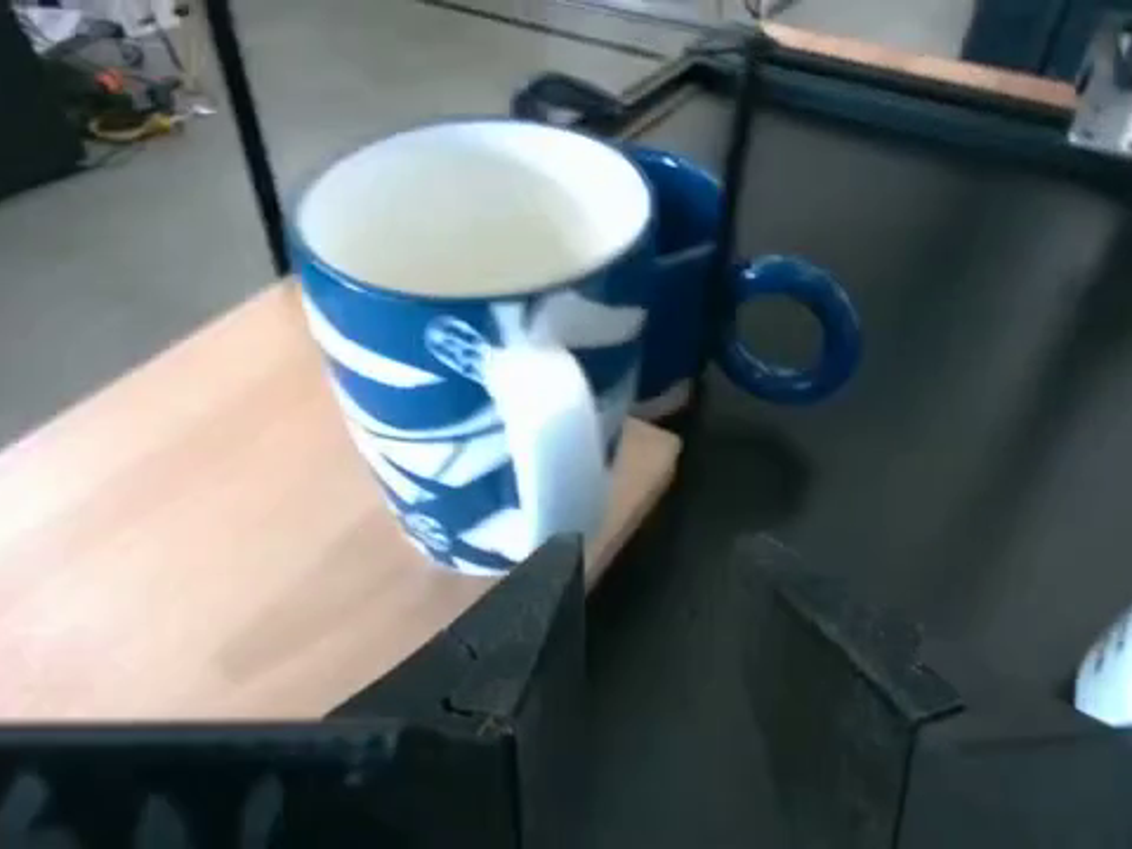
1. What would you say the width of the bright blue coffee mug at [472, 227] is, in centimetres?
Maybe 7.7 cm.
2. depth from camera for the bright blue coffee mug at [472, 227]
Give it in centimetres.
17.3 cm.
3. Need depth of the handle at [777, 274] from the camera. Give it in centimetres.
28.8 cm.
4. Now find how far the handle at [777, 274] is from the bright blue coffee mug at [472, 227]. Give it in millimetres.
Roughly 151 mm.
